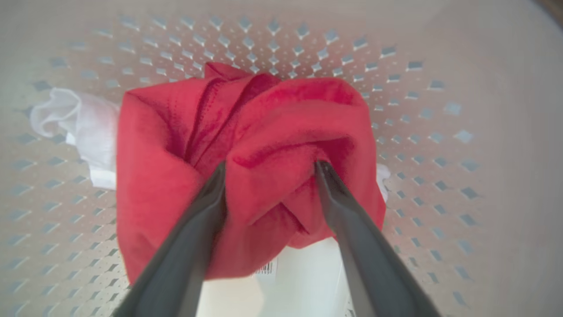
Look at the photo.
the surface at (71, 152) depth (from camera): 122 millimeters.
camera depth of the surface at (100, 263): 155 millimeters.
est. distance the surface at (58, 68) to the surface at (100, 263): 143 millimeters.
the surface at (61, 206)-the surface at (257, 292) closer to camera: The surface at (61, 206).
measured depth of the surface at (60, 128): 113 millimeters.
